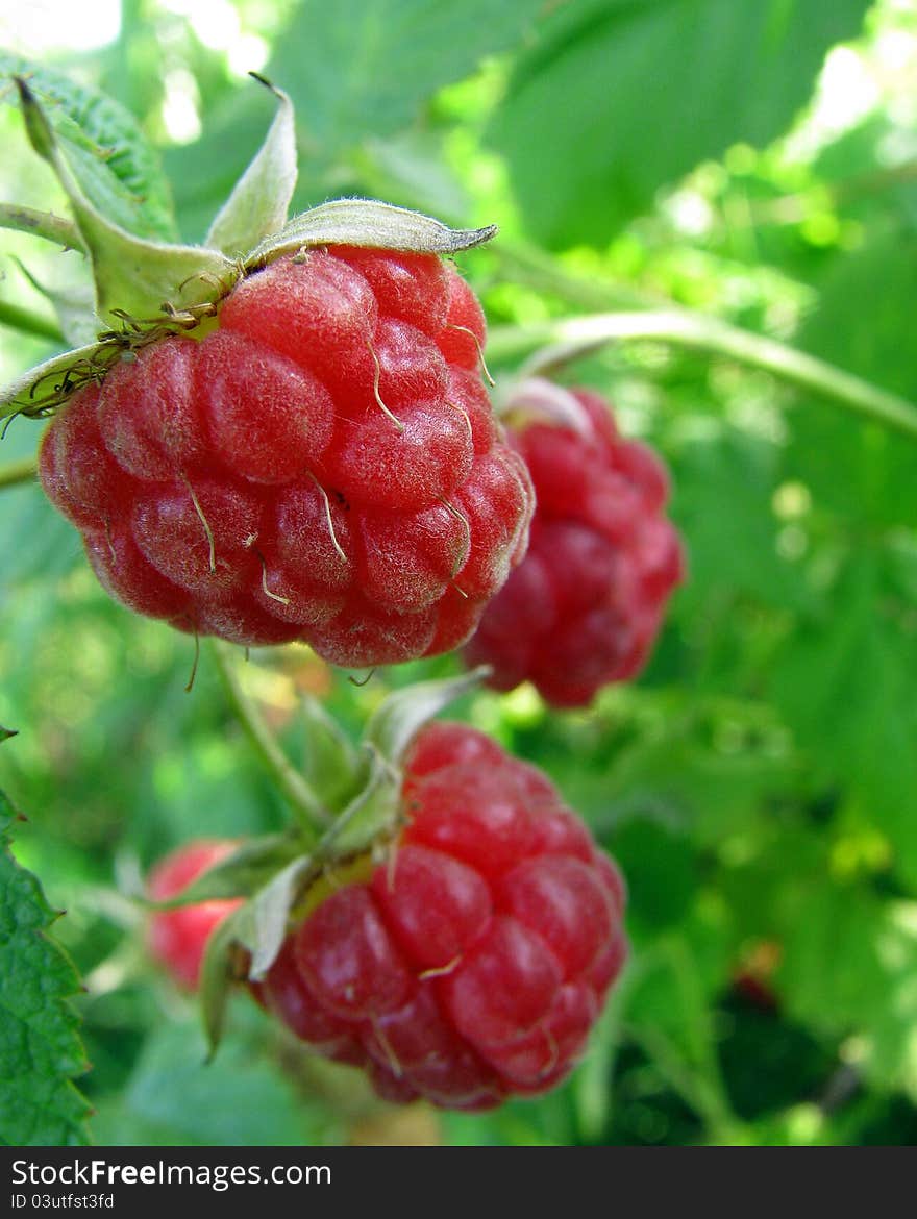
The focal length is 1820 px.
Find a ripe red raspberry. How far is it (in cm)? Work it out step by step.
Pixel: (303, 466)
Edges: (48, 492), (501, 440)
Size in pixels = √((501 - 48)² + (492 - 440)²) = 456 px
Actual size ≈ 1.8 cm
Distance from the camera = focal length × actual size / size in pixels = 1820 × 1.8 / 456 = 7.2 cm
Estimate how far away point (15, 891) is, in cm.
7.9
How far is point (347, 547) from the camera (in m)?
0.072
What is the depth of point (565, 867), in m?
0.094
